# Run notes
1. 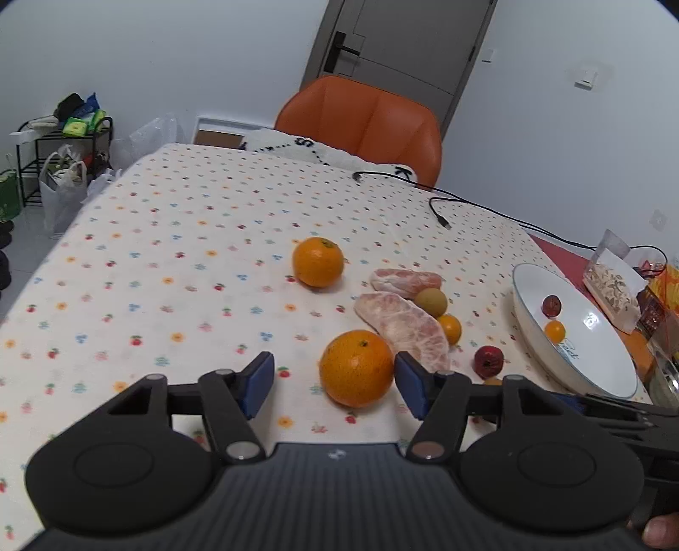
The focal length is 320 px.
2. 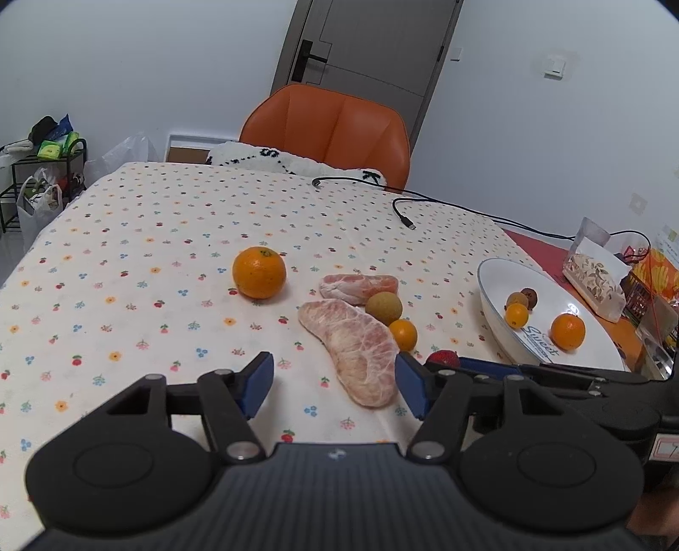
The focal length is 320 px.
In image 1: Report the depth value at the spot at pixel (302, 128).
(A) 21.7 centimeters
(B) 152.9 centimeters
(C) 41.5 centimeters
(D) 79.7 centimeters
D
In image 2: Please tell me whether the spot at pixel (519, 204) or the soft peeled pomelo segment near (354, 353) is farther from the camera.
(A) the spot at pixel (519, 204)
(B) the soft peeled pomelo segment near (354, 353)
A
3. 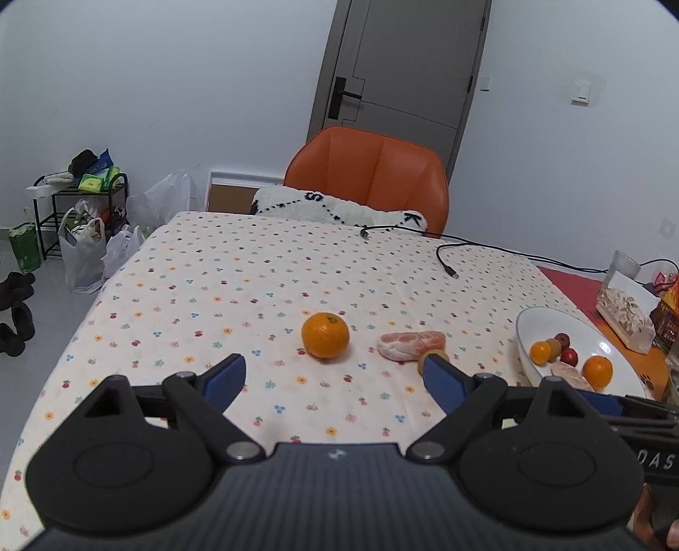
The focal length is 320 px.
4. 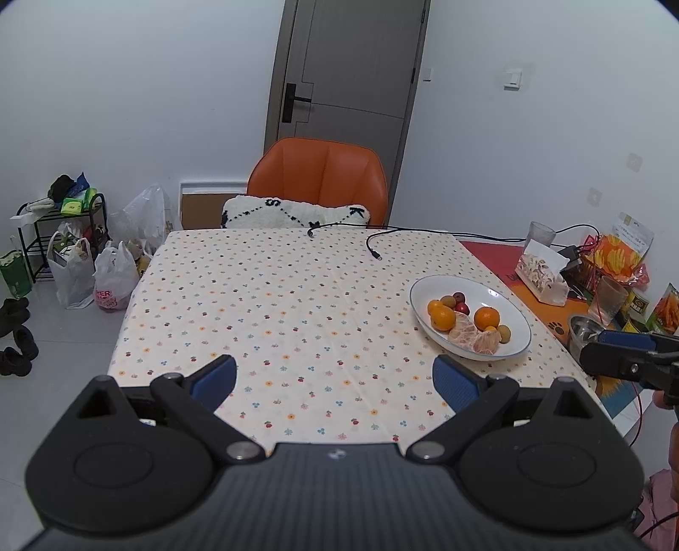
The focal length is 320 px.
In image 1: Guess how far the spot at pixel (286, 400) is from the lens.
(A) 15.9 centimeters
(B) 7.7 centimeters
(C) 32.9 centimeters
A
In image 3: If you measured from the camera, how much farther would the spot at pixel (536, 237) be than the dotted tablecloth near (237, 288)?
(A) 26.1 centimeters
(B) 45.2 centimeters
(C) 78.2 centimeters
C
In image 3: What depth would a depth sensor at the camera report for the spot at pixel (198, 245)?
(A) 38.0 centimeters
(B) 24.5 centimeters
A
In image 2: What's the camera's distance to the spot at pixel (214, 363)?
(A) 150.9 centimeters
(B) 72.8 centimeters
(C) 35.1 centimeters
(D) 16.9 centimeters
D
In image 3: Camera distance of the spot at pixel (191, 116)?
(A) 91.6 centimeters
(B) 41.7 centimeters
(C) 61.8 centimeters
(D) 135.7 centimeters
D
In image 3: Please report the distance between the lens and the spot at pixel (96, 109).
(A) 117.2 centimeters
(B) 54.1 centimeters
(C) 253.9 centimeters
A
